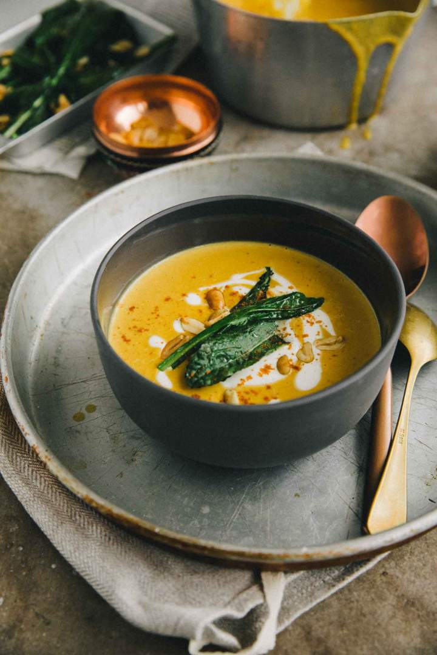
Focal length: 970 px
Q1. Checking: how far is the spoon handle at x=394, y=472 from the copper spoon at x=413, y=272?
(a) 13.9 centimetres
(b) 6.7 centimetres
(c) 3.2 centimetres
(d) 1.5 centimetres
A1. (a)

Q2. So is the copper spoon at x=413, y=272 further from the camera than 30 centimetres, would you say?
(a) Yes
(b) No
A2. (a)

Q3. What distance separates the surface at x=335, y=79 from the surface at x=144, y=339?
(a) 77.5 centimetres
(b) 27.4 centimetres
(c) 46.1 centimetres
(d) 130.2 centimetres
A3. (b)

